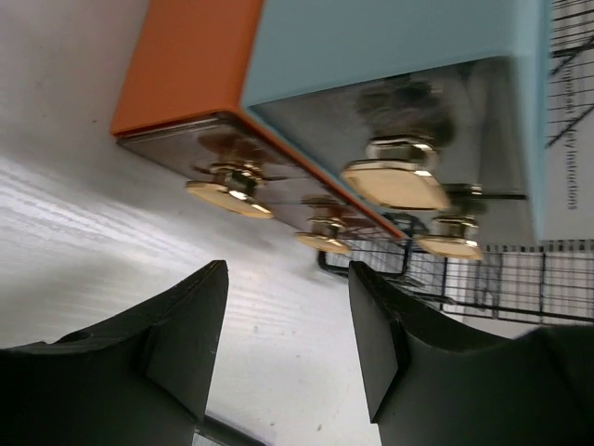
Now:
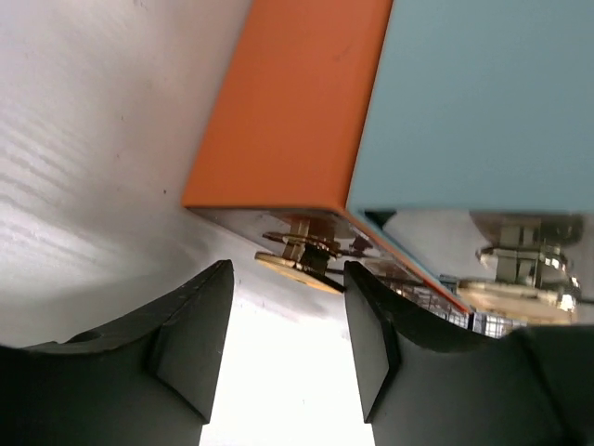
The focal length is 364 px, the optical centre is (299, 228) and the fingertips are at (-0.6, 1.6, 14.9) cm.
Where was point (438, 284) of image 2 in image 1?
[360, 200]
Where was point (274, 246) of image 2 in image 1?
[203, 177]
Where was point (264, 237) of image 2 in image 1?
[194, 170]
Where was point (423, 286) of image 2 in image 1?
[350, 208]
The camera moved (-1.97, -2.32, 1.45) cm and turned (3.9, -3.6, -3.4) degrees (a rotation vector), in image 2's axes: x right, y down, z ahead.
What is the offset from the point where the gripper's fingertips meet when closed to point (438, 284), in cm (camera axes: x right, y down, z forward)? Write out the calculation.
Match in image 1: (360, 200)
Lens distortion: small
Corrected for the turn = (360, 200) rotated by (-3.9, 3.6, 3.4) degrees = (384, 229)
Disparity in y = 229 - 284 = -55 px
Pixels from centre = 229 - 228 = 1 px
Depth = (focal length * move down - pixels from centre * move ahead) / disparity = (364 * (-2.32) - 1 * 1.45) / (-55) = (-844.48 - 1.45) / (-55) = -845.93 / (-55) = 15.4 cm
Right of the camera = (x - centre x) * depth / focal length = (438 - 299) * 15.4 / 364 = 5.9 cm
Down from the camera = (y - centre y) * depth / focal length = (284 - 228) * 15.4 / 364 = 2.4 cm
Offset = (right, down, depth) - fingertips = (5.9, 2.4, 15.4) - (-0.6, 1.6, 14.9) = (6.5, 0.8, 0.5) cm
If I closed now, would that point be between the fingertips? no
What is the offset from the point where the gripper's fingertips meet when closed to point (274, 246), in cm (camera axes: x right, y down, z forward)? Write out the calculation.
Match in image 1: (203, 177)
Lens distortion: small
Corrected for the turn = (203, 177) rotated by (-3.9, 3.6, 3.4) degrees = (230, 198)
Disparity in y = 198 - 246 = -48 px
Pixels from centre = 198 - 228 = -30 px
Depth = (focal length * move down - pixels from centre * move ahead) / disparity = (364 * (-2.32) - (-30) * 1.45) / (-48) = (-844.48 - (-43.5)) / (-48) = -800.98 / (-48) = 16.7 cm
Right of the camera = (x - centre x) * depth / focal length = (274 - 299) * 16.7 / 364 = -1.1 cm
Down from the camera = (y - centre y) * depth / focal length = (246 - 228) * 16.7 / 364 = 0.8 cm
Offset = (right, down, depth) - fingertips = (-1.1, 0.8, 16.7) - (-0.6, 1.6, 14.9) = (-0.5, -0.8, 1.8) cm
If I closed now, would that point be between the fingertips? no
